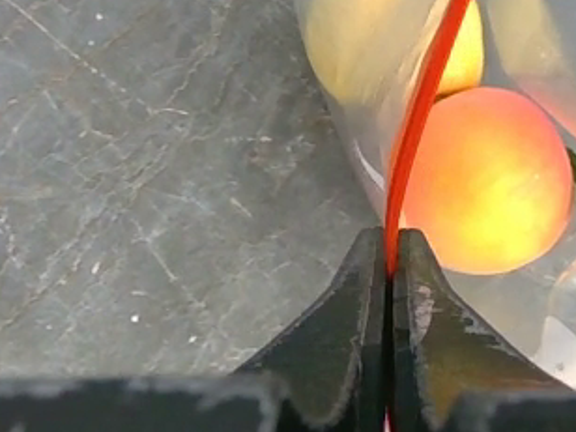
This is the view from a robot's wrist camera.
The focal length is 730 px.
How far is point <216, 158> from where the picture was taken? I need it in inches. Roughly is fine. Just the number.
13
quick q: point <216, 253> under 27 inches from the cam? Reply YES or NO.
YES
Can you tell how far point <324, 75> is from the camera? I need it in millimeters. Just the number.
314
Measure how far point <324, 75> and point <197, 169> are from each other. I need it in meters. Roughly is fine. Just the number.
0.07
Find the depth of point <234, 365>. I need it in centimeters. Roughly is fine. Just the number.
34
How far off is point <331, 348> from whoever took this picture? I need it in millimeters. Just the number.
89
